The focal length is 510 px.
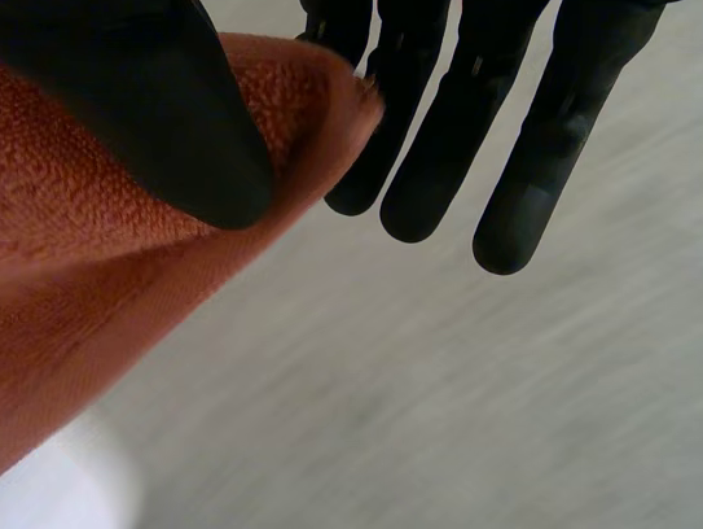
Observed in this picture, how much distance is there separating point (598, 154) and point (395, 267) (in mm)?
253

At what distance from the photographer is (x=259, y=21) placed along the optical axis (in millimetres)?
481

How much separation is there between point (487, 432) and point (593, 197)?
0.949 feet

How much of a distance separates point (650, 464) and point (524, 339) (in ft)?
0.733

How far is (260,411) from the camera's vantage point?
569 millimetres

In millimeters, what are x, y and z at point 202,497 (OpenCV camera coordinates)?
(-170, 266, 582)

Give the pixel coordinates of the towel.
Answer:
(40, 274)

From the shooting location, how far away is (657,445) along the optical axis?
60.4 centimetres

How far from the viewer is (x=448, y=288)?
56.2cm

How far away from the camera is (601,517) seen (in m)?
0.615

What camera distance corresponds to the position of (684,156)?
1.846 ft

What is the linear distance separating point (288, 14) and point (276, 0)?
0.016 meters

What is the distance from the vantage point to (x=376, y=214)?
21.33 inches

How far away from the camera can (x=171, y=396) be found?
1.829 feet

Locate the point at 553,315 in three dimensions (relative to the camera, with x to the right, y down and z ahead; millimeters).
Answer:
(226, 57, 575)
